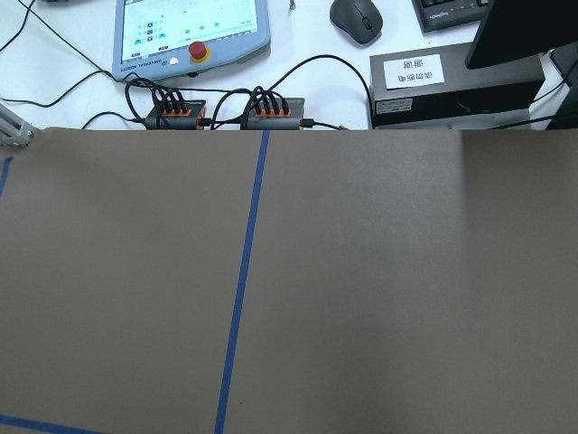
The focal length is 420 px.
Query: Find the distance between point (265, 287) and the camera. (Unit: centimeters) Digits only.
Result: 49.8
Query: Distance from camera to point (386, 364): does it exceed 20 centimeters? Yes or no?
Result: Yes.
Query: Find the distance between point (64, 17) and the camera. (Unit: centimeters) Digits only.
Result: 88.4
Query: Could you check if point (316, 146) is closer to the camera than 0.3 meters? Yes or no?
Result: No.
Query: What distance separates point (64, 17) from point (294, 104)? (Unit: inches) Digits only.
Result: 23.2
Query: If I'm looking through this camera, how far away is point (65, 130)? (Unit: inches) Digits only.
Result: 24.9
